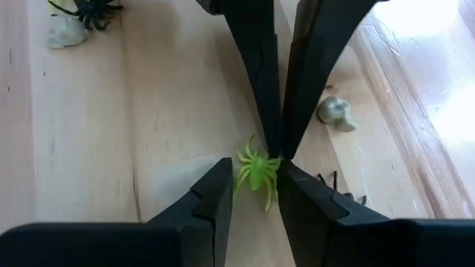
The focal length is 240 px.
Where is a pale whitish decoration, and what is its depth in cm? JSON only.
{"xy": [334, 110], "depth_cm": 11.4}
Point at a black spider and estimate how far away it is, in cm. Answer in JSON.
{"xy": [94, 11], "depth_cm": 12.2}
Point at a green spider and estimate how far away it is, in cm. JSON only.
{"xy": [260, 169], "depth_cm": 10.9}
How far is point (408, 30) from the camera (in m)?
0.142
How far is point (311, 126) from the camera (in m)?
0.119
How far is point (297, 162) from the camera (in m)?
0.113
